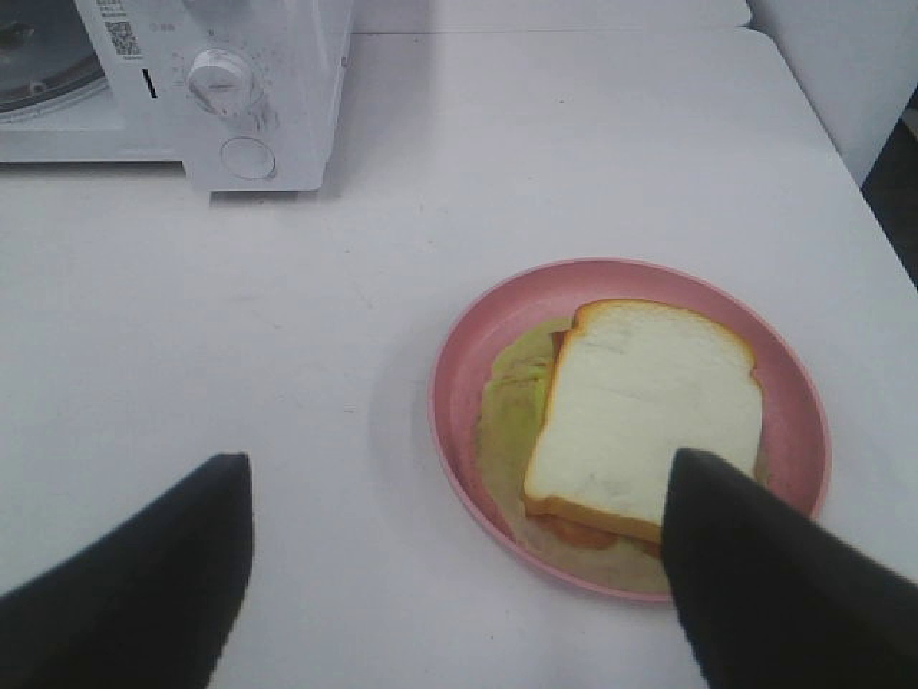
> Relative distance to fingertips: is the round pink plate at (462, 361) or the sandwich at (647, 409) closer?
The sandwich
